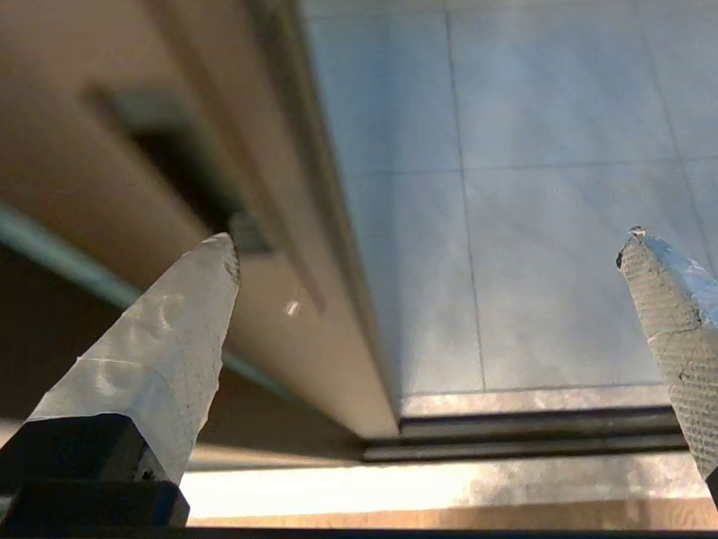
pixel column 656, row 104-the floor sill seen at column 357, row 483 closer to camera: The floor sill seen at column 357, row 483.
pixel column 370, row 106 vs pixel column 611, row 470 closest: Pixel column 611, row 470.
pixel column 370, row 106 distance from the floor sill seen at column 357, row 483: 3.3 feet.
pixel column 603, row 470 observed depth: 3.3 feet.
depth to pixel column 666, row 172: 4.1 feet.
pixel column 453, row 243 distance to camera: 4.1 feet.
depth to pixel column 356, row 40: 4.9 feet.
